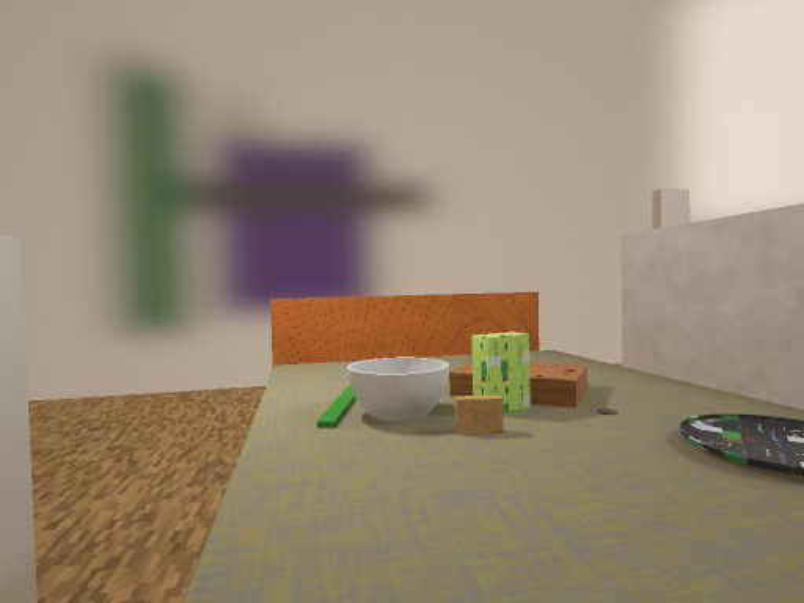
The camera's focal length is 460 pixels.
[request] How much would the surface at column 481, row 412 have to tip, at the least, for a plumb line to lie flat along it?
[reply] About 0 deg.
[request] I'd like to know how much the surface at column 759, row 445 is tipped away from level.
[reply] About 0 deg.
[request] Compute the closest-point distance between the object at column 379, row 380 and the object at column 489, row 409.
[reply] About 3.7 cm.
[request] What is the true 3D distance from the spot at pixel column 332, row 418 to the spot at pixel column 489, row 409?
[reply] About 19.5 cm.
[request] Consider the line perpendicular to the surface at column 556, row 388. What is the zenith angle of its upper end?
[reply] About 89 deg.
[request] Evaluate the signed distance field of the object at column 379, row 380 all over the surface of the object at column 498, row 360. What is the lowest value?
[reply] About 3.4 cm.
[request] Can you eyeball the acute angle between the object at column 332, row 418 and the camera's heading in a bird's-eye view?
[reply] About 4 deg.
